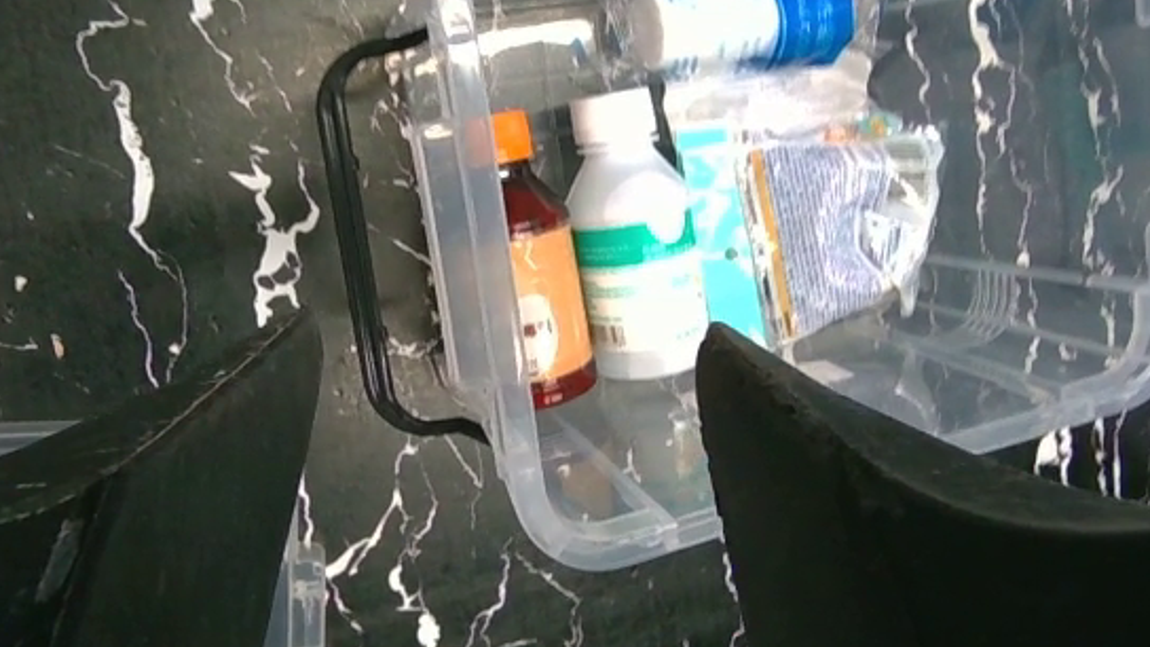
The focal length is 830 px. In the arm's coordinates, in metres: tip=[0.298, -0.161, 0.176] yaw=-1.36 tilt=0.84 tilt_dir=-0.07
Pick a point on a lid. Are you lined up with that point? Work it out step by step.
Lid: pixel (609, 119)
Spot straight below the gripper: (454, 303)
Offset right in the picture ≈ 0.075 m
Offset up in the picture ≈ 0.047 m
Picture right, in the arm's axes = (cos(yaw), sin(yaw)) = (cos(-1.36), sin(-1.36)) = (0.209, -0.978)
Picture up, in the arm's axes = (-sin(yaw), cos(yaw)) = (0.978, 0.209)
Move = offset right * picture right + offset up * picture up = 0.075 * (0.209, -0.978) + 0.047 * (0.978, 0.209) = (0.062, -0.064) m
New position = tip + move = (0.298, -0.161) + (0.062, -0.064) = (0.360, -0.225) m
Length of the move = sqrt(0.062^2 + (-0.064)^2) = 0.089 m
Lined up (within 0.02 m)? 0.089 >= 0.02, so no
